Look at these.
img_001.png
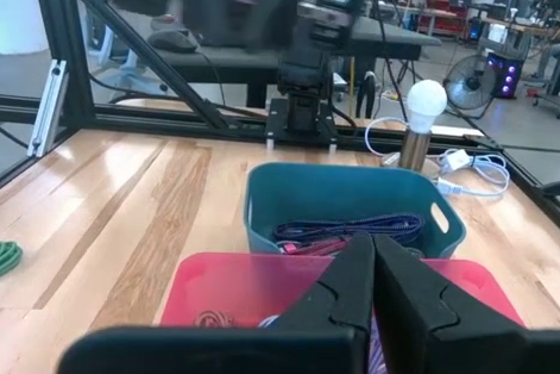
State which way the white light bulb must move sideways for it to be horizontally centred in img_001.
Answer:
left
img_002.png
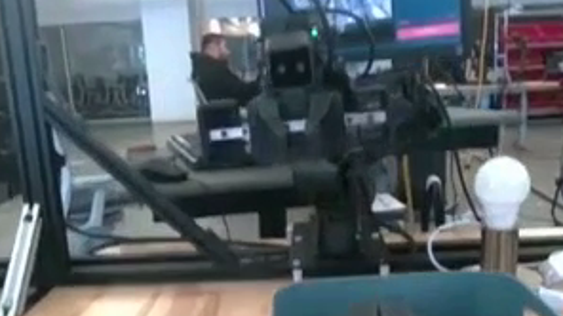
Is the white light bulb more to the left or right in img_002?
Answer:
right
